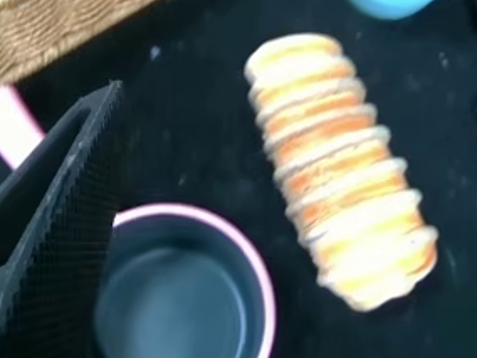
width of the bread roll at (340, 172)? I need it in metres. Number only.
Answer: 0.059
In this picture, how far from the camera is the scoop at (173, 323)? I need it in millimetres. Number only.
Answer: 252
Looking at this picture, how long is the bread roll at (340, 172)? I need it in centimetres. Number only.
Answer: 14.2
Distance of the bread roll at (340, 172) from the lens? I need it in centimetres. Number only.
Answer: 26.2
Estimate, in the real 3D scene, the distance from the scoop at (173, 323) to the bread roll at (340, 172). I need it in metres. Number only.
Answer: 0.105
